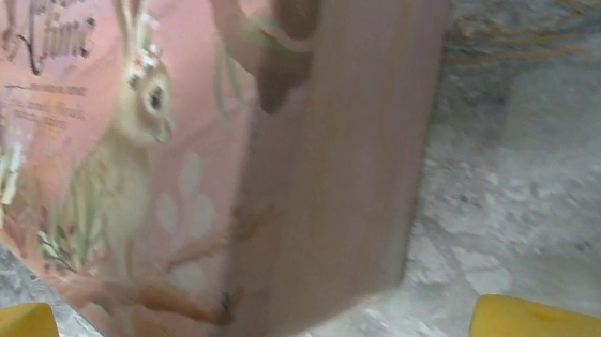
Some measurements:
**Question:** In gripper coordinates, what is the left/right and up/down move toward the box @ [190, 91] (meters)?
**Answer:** Left 0.015 meters, then up 0.049 meters.

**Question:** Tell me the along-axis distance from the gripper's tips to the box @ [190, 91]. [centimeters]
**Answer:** Roughly 1.0 centimeters.

